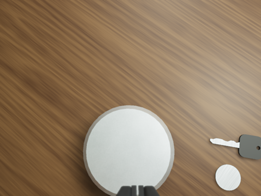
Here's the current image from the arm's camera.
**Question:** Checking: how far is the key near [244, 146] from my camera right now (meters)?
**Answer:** 0.228

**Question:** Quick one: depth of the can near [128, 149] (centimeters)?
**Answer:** 20.2

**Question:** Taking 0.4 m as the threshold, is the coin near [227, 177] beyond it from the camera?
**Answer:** no

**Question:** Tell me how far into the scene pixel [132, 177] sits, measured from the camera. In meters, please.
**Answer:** 0.197

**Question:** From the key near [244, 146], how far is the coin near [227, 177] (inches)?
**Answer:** 1.4

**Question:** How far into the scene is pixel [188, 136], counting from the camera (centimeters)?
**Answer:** 23.6

